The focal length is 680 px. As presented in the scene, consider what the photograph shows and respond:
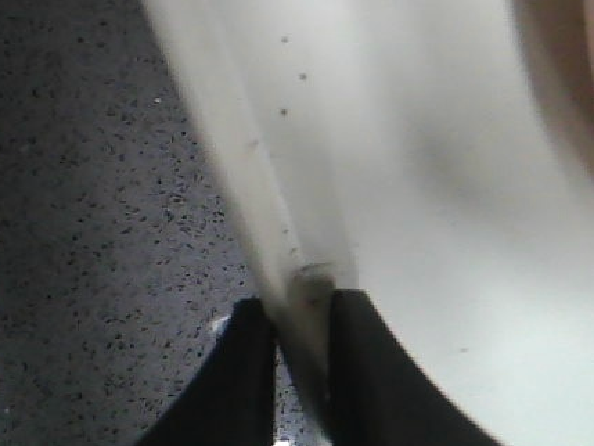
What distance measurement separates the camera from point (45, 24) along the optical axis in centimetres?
25.0

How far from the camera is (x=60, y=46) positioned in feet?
0.823

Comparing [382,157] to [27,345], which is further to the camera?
[27,345]

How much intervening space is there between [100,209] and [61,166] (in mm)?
21

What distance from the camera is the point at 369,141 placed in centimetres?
13.8

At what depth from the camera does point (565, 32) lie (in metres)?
0.127

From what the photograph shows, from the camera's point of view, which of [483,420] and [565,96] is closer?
[565,96]

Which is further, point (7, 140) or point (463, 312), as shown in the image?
point (7, 140)

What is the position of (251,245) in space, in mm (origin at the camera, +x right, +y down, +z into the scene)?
(-11, 6, 166)

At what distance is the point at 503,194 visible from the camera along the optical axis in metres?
0.146

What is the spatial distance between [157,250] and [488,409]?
0.146 m

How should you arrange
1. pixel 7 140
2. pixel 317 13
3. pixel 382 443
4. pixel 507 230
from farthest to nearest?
pixel 7 140
pixel 507 230
pixel 317 13
pixel 382 443

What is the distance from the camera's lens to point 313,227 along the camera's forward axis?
0.139 metres

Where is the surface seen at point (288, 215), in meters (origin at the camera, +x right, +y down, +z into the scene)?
(-0.002, -0.001, 0.135)

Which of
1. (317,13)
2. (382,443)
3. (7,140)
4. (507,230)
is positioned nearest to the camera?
(382,443)

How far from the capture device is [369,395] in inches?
3.43

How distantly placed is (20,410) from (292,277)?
0.561 ft

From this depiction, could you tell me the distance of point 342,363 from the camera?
0.101 metres

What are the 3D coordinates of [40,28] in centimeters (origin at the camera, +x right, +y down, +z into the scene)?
(-9.5, -7.2, 25.0)

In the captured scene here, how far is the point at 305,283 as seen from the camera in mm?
134

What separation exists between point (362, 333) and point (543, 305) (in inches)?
2.72

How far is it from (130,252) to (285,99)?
150mm
